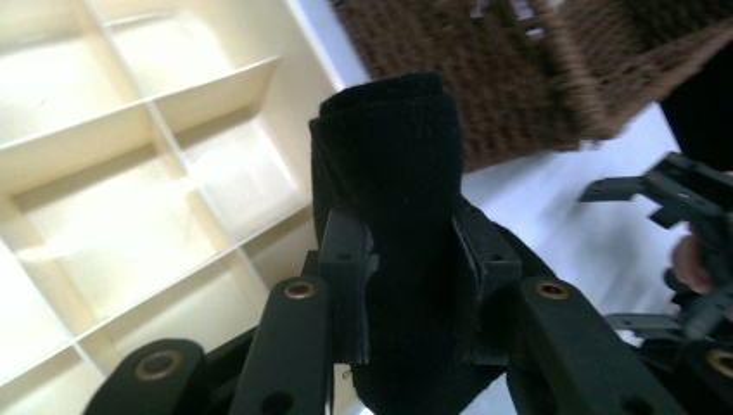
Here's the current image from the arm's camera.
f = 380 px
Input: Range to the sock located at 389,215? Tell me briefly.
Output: Roughly 8.8 cm from the viewpoint.
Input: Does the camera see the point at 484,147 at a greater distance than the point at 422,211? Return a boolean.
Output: true
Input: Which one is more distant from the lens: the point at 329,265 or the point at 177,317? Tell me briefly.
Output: Farther: the point at 177,317
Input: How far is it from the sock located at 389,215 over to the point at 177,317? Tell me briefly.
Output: 13.3 cm
